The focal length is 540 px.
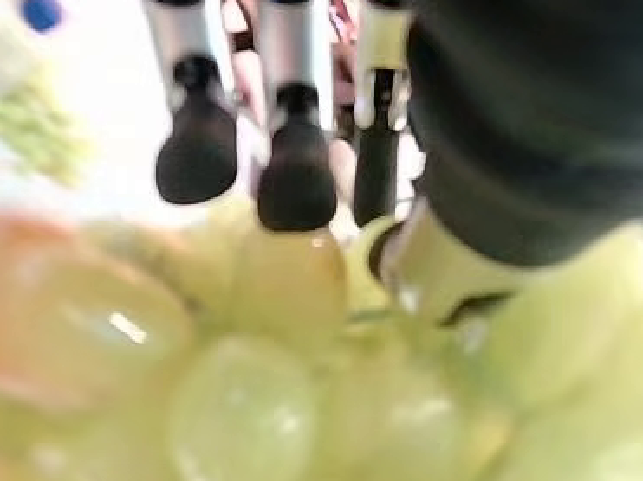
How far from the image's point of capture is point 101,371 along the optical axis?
110mm

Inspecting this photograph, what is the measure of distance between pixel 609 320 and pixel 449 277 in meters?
0.030

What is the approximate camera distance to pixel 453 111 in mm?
71

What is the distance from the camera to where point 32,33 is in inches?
15.02

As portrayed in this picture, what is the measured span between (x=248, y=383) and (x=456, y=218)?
5.3 cm

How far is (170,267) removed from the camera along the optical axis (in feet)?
0.385

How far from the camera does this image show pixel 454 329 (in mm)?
102

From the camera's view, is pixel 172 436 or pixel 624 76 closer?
pixel 624 76

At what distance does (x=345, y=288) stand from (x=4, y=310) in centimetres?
6.9

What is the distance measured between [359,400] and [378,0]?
95mm

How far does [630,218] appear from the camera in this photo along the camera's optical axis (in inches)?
2.72

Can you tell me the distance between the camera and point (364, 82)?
0.508 ft

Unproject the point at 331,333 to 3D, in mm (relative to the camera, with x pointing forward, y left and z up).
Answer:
(110, -2, -19)

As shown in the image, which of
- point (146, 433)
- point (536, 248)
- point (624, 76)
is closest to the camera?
point (624, 76)

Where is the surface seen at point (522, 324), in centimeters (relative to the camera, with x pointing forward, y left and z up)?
(9.6, -3.6, -1.5)

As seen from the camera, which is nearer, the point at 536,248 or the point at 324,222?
the point at 536,248

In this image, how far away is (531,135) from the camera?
63 millimetres

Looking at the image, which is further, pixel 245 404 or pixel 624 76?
pixel 245 404

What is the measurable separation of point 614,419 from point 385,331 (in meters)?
0.042

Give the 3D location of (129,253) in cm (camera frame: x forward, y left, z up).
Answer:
(11.6, 4.1, -0.3)

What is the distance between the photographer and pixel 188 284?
11.6cm

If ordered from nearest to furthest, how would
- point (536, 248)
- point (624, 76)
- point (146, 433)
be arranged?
point (624, 76) → point (536, 248) → point (146, 433)
